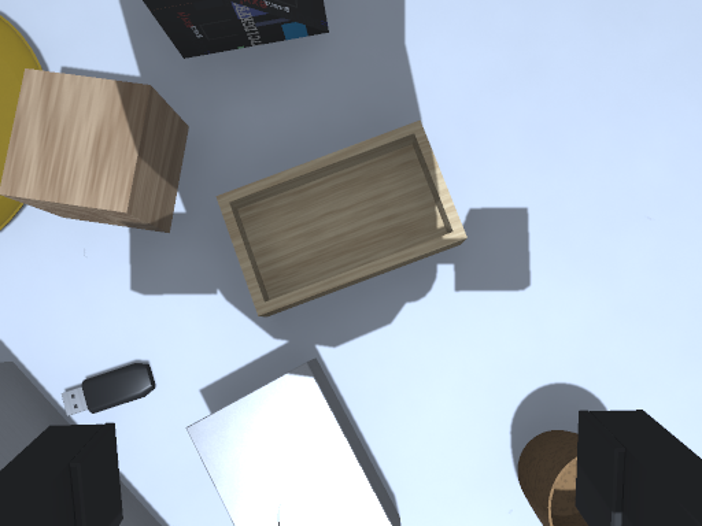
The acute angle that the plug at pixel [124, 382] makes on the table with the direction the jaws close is 17°.
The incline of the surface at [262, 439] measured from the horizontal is 0°.
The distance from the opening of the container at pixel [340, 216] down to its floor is 1.9 cm.
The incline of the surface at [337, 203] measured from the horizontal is 0°.
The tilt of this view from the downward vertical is 7°.
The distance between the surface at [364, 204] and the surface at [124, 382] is 15.2 cm.
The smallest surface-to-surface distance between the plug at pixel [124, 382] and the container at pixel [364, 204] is 6.5 cm.
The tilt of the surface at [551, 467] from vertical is 1°.
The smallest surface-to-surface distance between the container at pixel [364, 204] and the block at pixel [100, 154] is 2.8 cm.
